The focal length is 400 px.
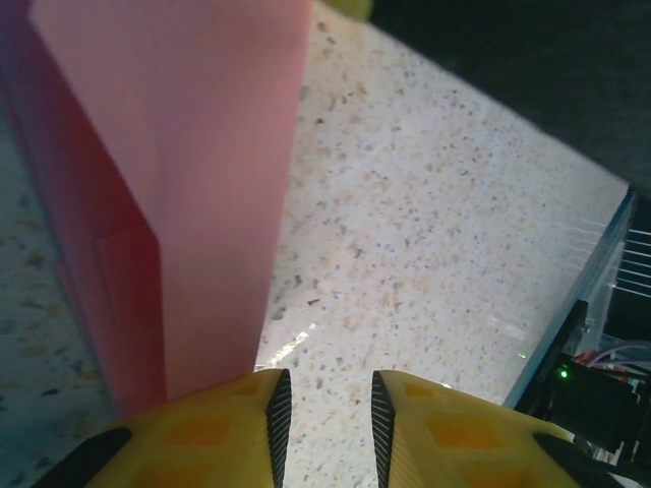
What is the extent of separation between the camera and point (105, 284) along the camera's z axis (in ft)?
0.23

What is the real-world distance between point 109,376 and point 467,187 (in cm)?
14.1

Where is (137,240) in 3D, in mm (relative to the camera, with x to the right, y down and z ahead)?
(-34, -1, 72)

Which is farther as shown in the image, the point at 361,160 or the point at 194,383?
the point at 361,160

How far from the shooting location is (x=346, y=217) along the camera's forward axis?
112 millimetres

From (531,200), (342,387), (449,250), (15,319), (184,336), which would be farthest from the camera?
(531,200)

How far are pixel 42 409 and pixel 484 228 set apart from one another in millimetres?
176

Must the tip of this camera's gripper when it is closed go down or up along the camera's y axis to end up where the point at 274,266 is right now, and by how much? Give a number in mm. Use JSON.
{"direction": "up", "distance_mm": 29}

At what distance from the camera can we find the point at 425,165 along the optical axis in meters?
0.14

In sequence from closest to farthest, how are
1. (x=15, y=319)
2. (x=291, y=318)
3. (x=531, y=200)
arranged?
(x=15, y=319) → (x=291, y=318) → (x=531, y=200)

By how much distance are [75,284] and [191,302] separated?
0.02m

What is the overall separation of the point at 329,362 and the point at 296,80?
83 mm

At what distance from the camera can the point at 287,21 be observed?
0.08m

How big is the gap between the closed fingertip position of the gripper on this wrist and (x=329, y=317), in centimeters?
2.8

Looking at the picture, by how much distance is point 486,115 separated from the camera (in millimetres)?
158

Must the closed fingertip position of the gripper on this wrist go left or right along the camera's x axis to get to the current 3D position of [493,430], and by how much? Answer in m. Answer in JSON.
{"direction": "right", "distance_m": 0.026}

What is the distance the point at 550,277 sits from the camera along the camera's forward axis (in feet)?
1.01

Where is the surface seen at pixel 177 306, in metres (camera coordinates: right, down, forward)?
(-0.030, 0.013, 0.081)

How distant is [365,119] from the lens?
10.7 cm

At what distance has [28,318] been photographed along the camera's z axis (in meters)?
0.06

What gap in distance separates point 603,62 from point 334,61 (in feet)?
0.23

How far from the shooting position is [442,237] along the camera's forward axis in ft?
0.52

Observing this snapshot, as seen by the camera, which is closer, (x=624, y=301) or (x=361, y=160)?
(x=361, y=160)

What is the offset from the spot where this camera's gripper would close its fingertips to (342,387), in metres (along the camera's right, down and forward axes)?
(0.004, 0.015, 0.041)

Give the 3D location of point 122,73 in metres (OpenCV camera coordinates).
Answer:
(-0.032, -0.027, 0.063)

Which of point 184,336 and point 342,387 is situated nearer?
point 184,336
